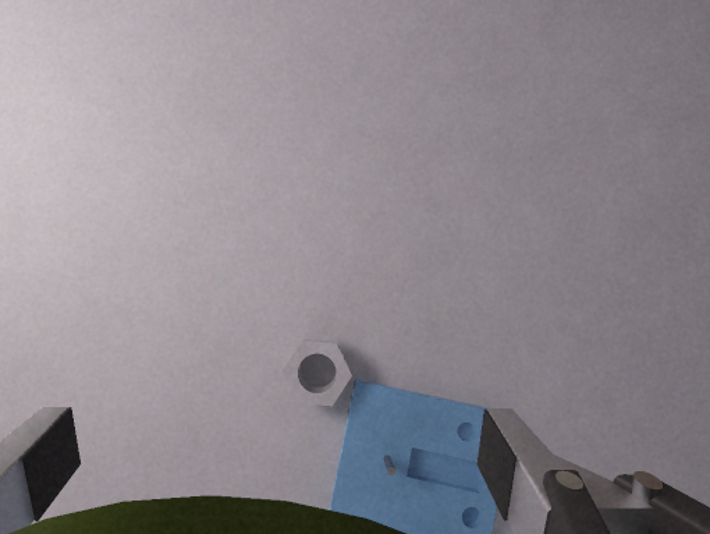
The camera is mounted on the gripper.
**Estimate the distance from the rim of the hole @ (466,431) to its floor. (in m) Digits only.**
0.004

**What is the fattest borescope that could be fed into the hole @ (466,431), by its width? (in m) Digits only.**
0.012

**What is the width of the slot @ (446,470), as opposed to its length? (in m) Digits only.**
0.018

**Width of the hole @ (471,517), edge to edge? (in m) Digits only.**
0.013

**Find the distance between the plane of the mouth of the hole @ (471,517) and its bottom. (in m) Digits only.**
0.006

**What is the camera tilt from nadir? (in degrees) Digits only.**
6

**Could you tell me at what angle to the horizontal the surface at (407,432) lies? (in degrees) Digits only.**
0

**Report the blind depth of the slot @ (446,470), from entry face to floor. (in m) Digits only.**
0.007

